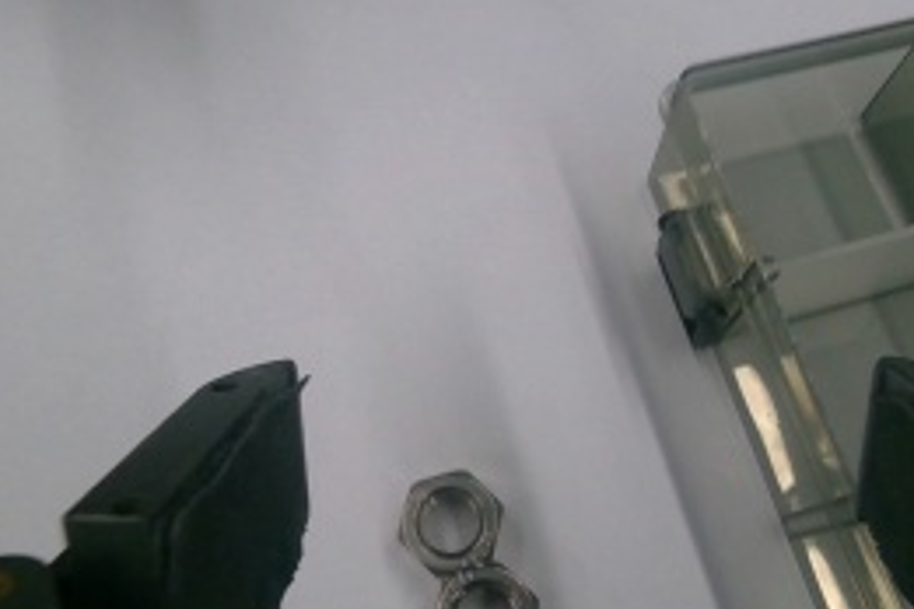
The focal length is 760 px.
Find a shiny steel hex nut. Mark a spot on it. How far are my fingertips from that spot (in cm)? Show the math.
Where the fingertips would meet: pixel (573, 394), depth ≈ 11.2 cm
Shiny steel hex nut: pixel (457, 484), depth ≈ 16.7 cm
Ahead = object depth − fingertip depth = 16.7 − 11.2 = 5.5 cm
Right of the fingertips ≈ -2.1 cm
Down from the fingertips ≈ 2.3 cm
Total distance = √(ahead² + right² + down²) = √(5.5² + (-2.1)² + 2.3²) = 6.3 cm
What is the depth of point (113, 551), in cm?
6.2
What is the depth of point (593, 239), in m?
0.198
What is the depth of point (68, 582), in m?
0.063
